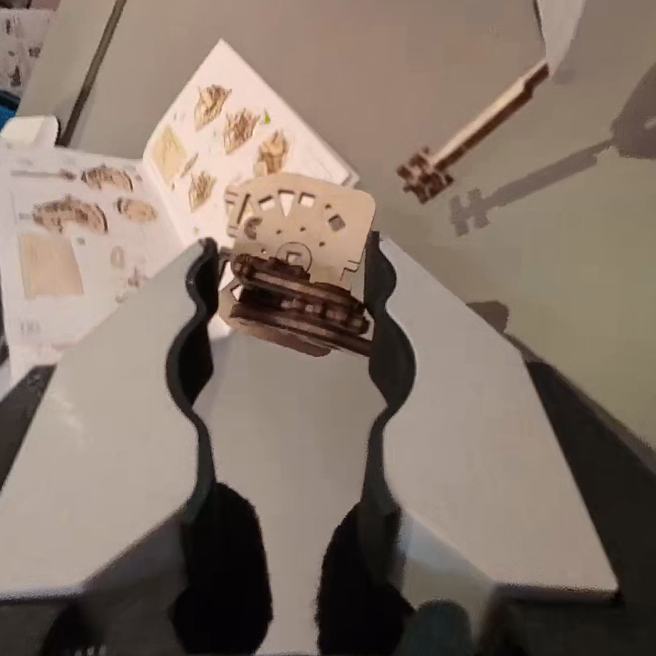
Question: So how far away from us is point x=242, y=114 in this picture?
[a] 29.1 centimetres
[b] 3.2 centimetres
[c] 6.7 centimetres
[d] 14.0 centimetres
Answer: a

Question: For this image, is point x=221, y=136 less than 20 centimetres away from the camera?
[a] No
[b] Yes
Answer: a

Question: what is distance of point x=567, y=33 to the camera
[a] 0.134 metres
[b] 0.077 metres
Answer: a

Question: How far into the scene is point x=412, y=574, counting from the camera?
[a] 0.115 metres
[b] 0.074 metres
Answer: b

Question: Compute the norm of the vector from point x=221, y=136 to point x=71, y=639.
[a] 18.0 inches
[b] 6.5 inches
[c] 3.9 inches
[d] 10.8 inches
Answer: d

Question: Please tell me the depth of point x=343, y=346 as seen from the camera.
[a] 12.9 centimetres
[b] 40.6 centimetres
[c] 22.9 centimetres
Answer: a

